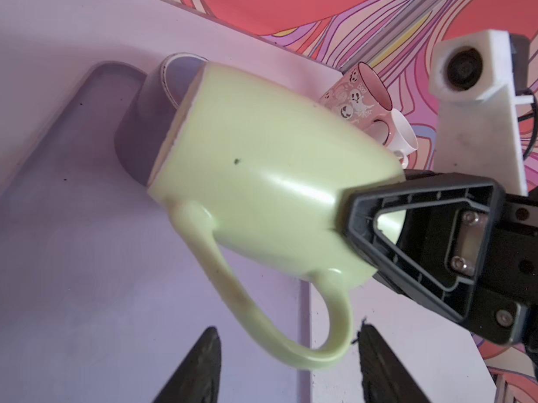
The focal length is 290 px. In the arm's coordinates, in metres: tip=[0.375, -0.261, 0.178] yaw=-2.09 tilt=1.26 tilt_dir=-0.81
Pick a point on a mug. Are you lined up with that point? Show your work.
Mug: pixel (259, 165)
Going straight down, the gripper lands at: (266, 352)
Error right in the image ~ -0.024 m
Error up in the image ~ 0.051 m
Image right, in the arm's axes = (cos(yaw), sin(yaw)) = (cos(-2.09), sin(-2.09)) = (-0.496, -0.868)
Image up, in the arm's axes = (-sin(yaw), cos(yaw)) = (0.868, -0.496)
Move = error right * image right + error up * image up = -0.024 * (-0.496, -0.868) + 0.051 * (0.868, -0.496) = (0.056, -0.004) m
Target = tip + move = (0.375, -0.261) + (0.056, -0.004) = (0.431, -0.265) m
Distance to move = sqrt(0.056**2 + (-0.004)**2) = 0.056 m
Lined up (within 0.02 m)? 0.056 >= 0.02, so no
